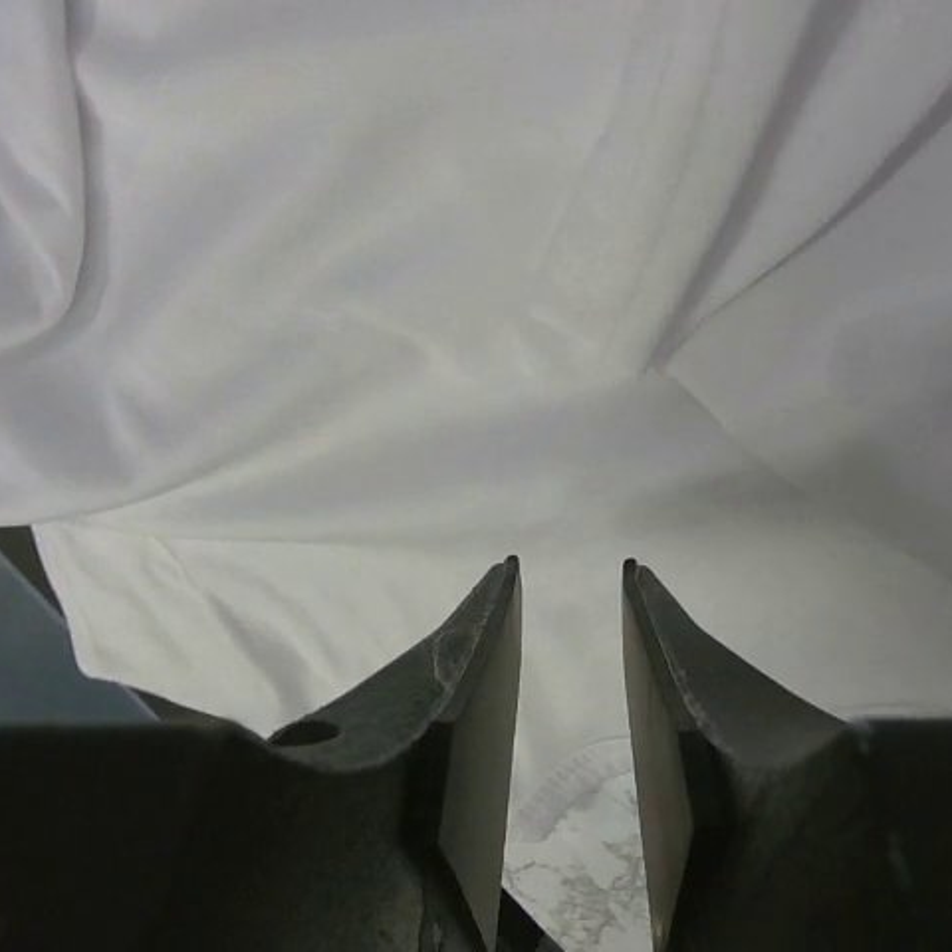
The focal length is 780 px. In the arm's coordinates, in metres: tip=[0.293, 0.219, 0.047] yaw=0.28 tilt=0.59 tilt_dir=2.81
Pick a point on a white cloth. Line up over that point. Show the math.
White cloth: at (806, 306)
Where the gripper would land: (651, 491)
Gap right in the image ~ 0.029 m
Gap up in the image ~ 0.049 m
Image right, in the arm's axes = (cos(yaw), sin(yaw)) = (cos(0.28), sin(0.28)) = (0.961, 0.276)
Image up, in the arm's axes = (-sin(yaw), cos(yaw)) = (-0.276, 0.961)
Move = gap right * image right + gap up * image up = 0.029 * (0.961, 0.276) + 0.049 * (-0.276, 0.961) = (0.014, 0.055) m
Goal = tip + move = (0.293, 0.219) + (0.014, 0.055) = (0.307, 0.274) m
Distance to move = sqrt(0.014**2 + 0.055**2) = 0.057 m
Lined up to begin with (within 0.02 m)? 0.057 >= 0.02, so no
